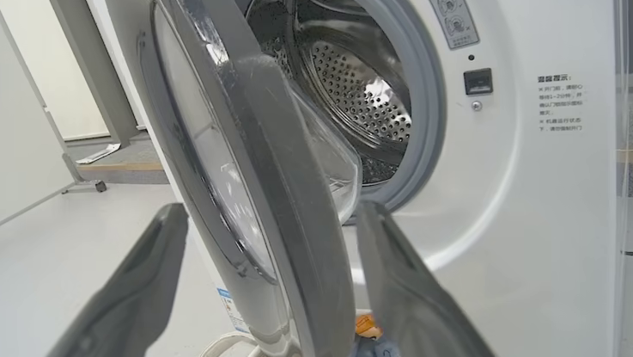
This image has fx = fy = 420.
The point at column 31, row 12 appears at a camera distance of 1.99 meters.
The camera depth at the point at column 450, row 276 is 0.50 meters.
Checking the point at column 118, row 208 against the point at column 62, row 249, the farther from the camera turns out to be the point at column 118, row 208.
